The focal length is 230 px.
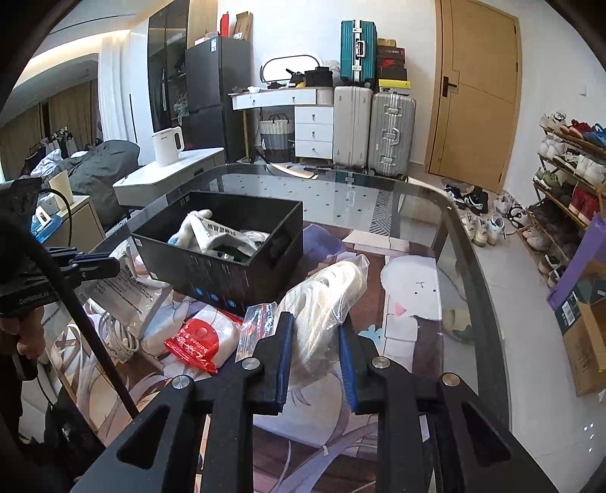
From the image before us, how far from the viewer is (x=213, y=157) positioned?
118.5 centimetres

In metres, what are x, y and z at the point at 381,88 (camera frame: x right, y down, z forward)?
(0.530, -1.383, 1.408)

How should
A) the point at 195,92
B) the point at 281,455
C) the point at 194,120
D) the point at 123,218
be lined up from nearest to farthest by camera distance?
the point at 281,455, the point at 123,218, the point at 195,92, the point at 194,120

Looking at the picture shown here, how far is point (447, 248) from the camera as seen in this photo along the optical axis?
1.065 ft

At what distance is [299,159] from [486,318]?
2.090 m

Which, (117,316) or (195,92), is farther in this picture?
(195,92)

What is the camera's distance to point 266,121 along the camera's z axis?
6.044 feet

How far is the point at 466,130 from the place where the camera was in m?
1.615

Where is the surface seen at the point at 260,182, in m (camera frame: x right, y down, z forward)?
(-0.131, -0.196, 0.535)

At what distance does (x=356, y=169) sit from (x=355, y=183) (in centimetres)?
145.0

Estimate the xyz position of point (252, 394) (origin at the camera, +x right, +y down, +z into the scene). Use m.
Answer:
(-0.020, 0.043, 0.066)

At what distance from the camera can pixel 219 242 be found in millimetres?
197

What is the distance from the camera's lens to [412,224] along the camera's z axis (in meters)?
0.382

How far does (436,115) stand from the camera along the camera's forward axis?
5.396 feet

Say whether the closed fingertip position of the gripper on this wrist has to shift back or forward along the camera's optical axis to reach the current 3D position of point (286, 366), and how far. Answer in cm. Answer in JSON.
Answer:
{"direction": "back", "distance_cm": 4.6}

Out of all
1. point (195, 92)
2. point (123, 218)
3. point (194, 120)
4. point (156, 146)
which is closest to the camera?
point (156, 146)

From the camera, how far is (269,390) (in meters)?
0.068

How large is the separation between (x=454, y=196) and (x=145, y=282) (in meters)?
1.806

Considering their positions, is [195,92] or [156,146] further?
[195,92]

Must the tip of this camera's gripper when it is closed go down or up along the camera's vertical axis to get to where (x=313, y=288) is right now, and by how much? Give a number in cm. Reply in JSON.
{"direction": "up", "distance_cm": 2.4}

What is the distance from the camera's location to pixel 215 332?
7.12 inches

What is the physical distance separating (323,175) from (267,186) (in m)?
0.158

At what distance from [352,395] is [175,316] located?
21.8 centimetres

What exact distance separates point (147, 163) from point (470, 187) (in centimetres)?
399.8

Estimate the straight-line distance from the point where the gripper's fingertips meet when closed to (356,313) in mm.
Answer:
108

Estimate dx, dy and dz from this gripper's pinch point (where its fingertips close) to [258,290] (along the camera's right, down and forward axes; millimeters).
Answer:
(-48, -13, 65)

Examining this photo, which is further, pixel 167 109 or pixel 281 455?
pixel 167 109
